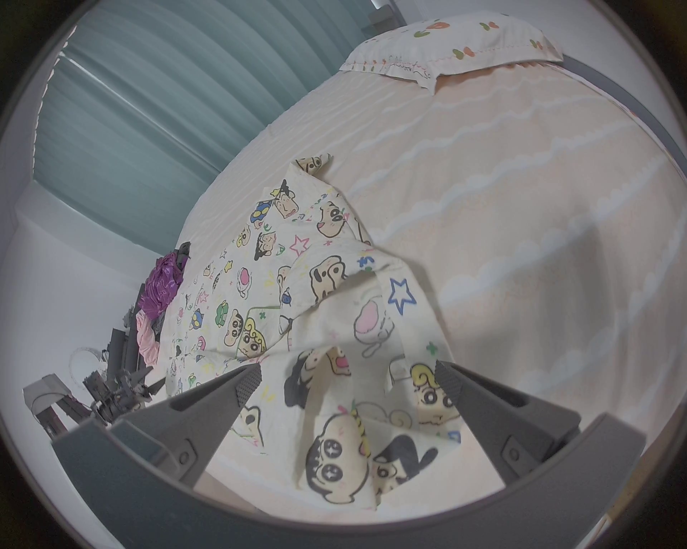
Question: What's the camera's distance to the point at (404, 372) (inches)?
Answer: Measured from the camera, the point at (404, 372) is 4.4 in away.

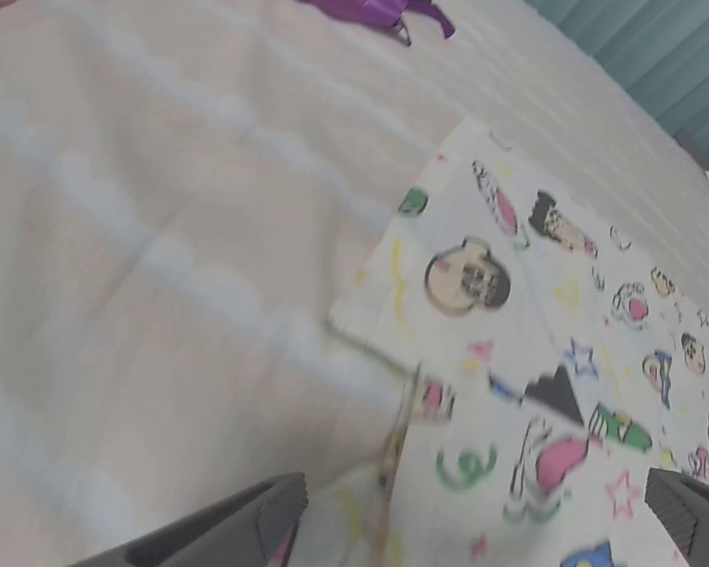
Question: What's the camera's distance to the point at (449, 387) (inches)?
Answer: Measured from the camera, the point at (449, 387) is 4.9 in away.

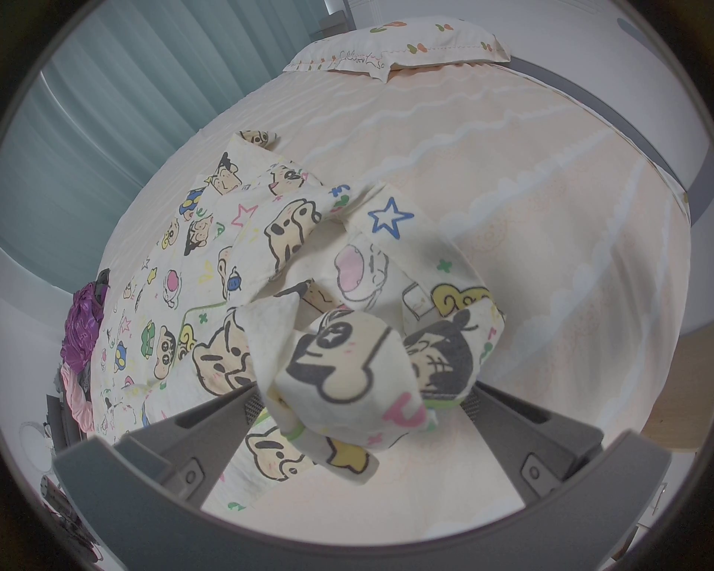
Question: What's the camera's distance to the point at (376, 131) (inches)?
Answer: Measured from the camera, the point at (376, 131) is 6.4 in away.

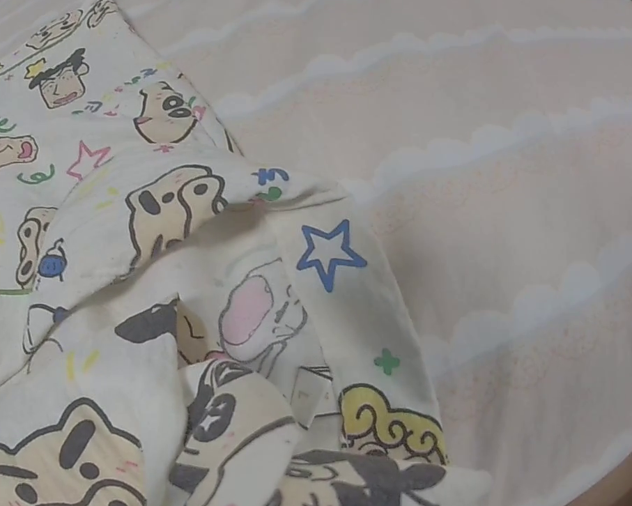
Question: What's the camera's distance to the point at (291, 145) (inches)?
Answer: Measured from the camera, the point at (291, 145) is 6.7 in away.

